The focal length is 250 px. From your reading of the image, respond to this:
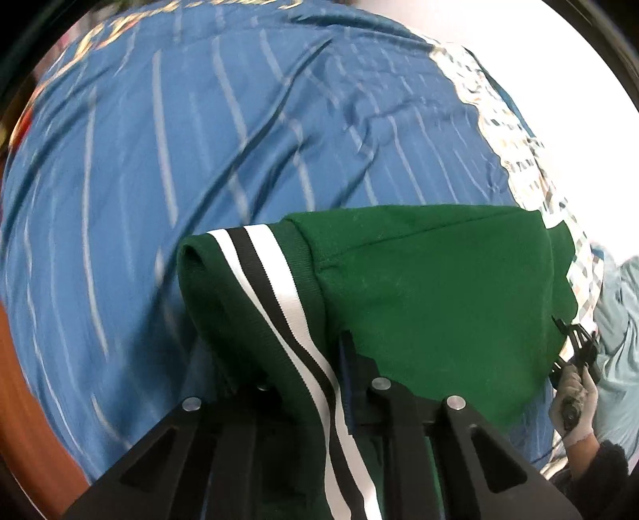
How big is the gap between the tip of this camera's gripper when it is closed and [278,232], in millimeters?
61

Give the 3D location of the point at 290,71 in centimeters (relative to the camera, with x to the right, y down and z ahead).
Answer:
(-3.1, -19.8, 18.2)

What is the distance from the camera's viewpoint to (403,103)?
0.25m

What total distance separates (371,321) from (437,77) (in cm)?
51.0

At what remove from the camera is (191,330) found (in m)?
0.12

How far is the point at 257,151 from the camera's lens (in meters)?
0.15

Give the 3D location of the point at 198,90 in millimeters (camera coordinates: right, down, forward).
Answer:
(-99, -146, 138)

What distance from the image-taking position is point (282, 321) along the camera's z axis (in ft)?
0.38

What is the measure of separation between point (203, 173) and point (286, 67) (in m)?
0.15

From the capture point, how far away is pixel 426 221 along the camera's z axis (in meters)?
0.17

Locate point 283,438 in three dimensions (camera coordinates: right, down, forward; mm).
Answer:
(-14, 60, 72)

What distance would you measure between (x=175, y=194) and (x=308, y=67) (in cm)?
20.3

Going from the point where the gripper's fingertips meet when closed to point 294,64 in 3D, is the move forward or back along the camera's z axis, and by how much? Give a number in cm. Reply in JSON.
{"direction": "forward", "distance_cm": 5.5}

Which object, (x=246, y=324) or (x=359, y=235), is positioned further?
(x=359, y=235)

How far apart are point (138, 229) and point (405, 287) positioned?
0.17 m

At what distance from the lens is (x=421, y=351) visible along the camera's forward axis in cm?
15.4

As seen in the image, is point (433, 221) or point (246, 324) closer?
point (246, 324)

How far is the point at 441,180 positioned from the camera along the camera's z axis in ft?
0.78

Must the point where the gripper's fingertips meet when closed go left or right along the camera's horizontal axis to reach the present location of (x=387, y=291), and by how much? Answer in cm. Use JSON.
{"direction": "right", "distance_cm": 4.2}

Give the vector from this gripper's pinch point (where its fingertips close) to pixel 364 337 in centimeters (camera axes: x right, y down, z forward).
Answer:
(2.6, 0.4, 1.0)

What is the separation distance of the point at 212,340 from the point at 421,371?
0.13m

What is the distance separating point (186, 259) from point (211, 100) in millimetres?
133

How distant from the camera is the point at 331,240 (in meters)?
0.14

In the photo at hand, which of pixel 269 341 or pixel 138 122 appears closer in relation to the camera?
pixel 269 341

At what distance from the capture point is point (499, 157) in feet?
1.16
